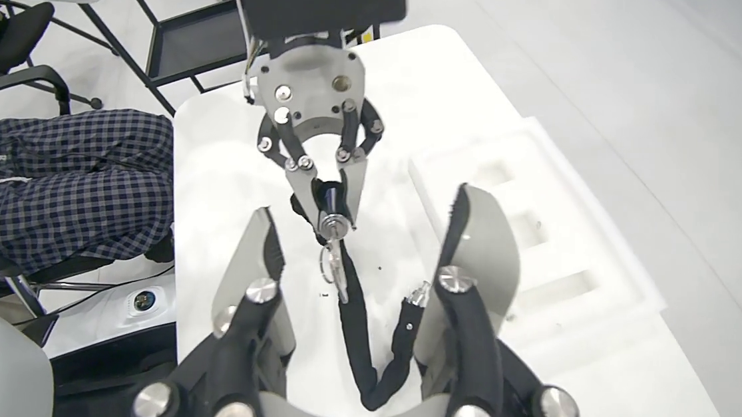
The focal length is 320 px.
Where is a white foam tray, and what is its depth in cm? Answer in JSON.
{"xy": [583, 281], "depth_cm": 37.2}
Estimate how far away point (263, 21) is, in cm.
12.4
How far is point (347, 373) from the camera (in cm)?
38.1
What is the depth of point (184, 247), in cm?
48.6
